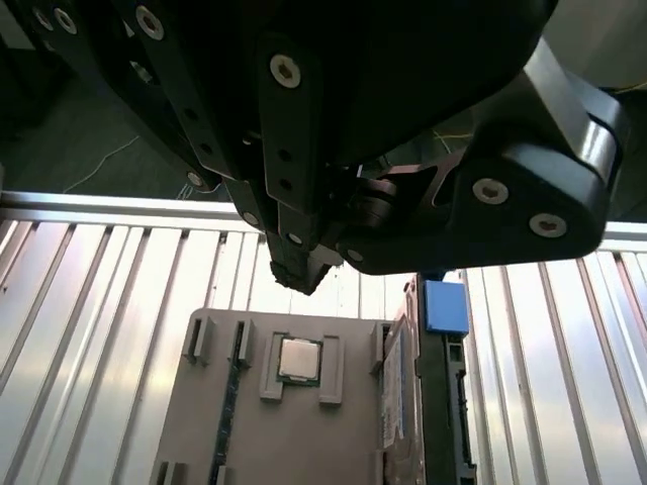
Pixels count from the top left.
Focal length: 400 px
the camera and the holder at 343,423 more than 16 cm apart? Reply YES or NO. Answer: YES
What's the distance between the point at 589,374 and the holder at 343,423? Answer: 21.6 cm
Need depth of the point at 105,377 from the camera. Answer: 33.6 cm
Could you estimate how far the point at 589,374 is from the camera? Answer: 33.8 cm
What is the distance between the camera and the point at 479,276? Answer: 38.9 cm
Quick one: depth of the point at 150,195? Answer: 149.6 cm
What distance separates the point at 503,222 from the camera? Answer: 7.9 cm
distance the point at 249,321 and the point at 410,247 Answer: 25.3 cm
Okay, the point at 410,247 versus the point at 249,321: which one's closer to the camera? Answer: the point at 410,247
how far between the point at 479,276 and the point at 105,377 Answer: 35.0 cm
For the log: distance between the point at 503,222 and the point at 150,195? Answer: 158.7 cm
